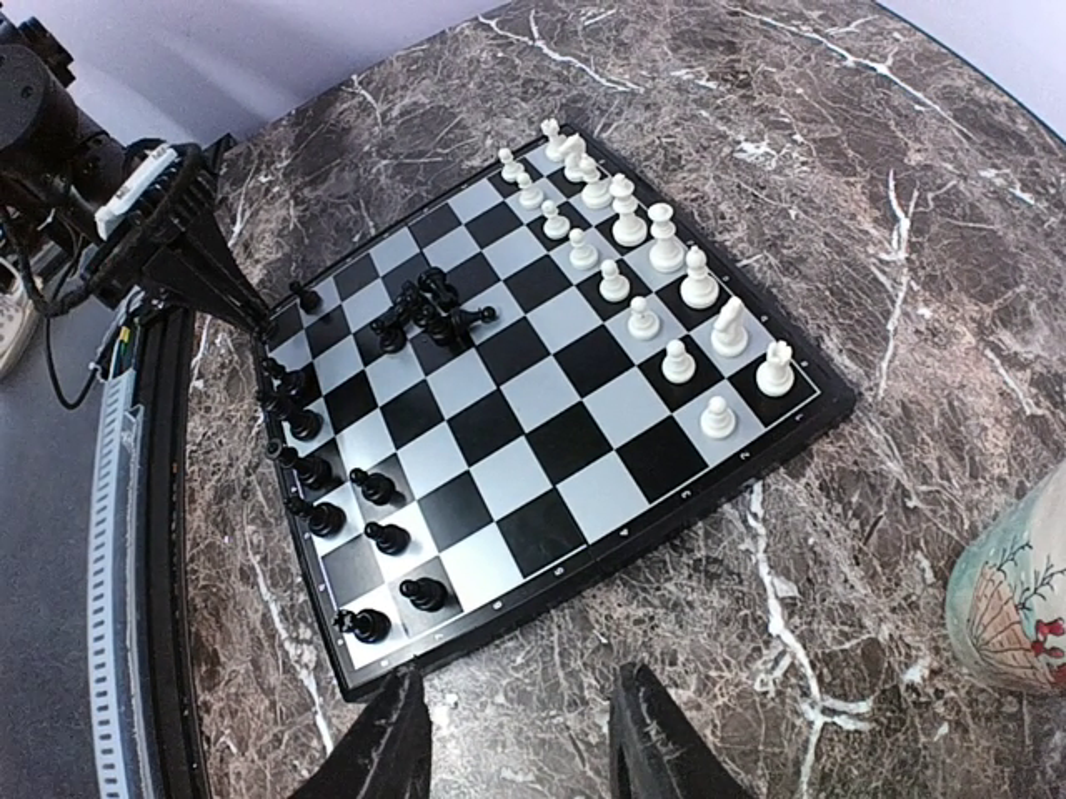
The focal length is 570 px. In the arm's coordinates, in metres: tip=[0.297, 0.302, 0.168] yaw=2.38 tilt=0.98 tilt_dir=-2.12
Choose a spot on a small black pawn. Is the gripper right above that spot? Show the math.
Small black pawn: at (375, 486)
Spot straight below the gripper: (624, 684)
Offset right in the image ≈ -0.118 m
Offset up in the image ≈ 0.098 m
Image right, in the arm's axes = (cos(yaw), sin(yaw)) = (cos(2.38), sin(2.38)) = (-0.724, 0.690)
Image up, in the arm's axes = (-sin(yaw), cos(yaw)) = (-0.690, -0.724)
Move = offset right × image right + offset up × image up = -0.118 × (-0.724, 0.690) + 0.098 × (-0.690, -0.724) = (0.018, -0.152) m
New position = tip + move = (0.297, 0.302) + (0.018, -0.152) = (0.315, 0.150) m
Distance to move = √(0.018² + (-0.152)²) = 0.153 m
Lined up (within 0.02 m)? 0.153 ≥ 0.02, so no
